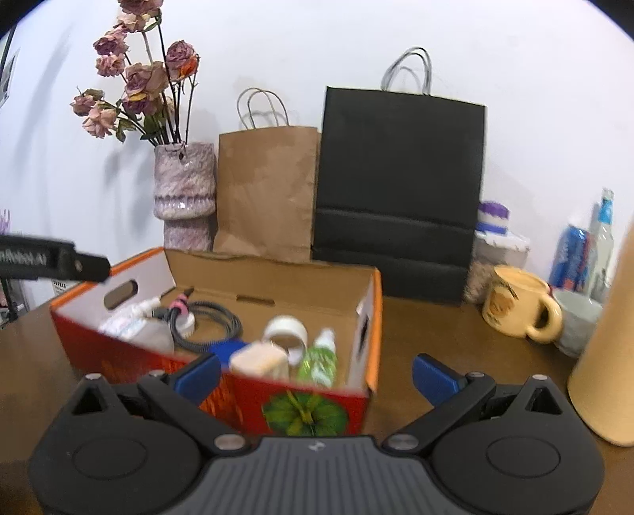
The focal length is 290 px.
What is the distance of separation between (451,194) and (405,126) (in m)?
0.120

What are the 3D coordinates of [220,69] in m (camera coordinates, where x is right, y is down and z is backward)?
(-0.211, -0.467, -0.481)

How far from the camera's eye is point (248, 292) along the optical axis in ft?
1.368

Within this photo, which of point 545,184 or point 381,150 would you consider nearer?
point 381,150

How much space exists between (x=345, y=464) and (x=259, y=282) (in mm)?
370

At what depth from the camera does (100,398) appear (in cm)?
6.4

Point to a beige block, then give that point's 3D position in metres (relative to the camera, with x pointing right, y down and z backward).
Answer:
[259,358], at (-0.048, 0.059, -0.231)

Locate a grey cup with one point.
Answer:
[578,323]

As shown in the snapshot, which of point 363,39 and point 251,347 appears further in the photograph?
point 363,39

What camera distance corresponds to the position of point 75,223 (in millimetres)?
738

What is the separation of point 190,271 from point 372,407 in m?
0.332

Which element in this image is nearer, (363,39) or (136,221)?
(363,39)

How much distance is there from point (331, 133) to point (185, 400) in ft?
1.400

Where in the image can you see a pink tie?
(180, 303)

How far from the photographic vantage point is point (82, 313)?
257mm

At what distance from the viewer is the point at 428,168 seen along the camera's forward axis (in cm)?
38.6

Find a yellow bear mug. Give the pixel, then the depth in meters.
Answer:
(515, 309), 0.346 meters

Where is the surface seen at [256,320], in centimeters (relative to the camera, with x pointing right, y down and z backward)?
(-8.1, 4.4, -37.3)

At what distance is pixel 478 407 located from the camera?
0.071 m

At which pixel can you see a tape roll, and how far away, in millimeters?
(286, 329), 275 millimeters

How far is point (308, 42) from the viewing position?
0.429m

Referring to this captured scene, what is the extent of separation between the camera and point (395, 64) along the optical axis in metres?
0.409

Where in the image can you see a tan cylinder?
[610,348]
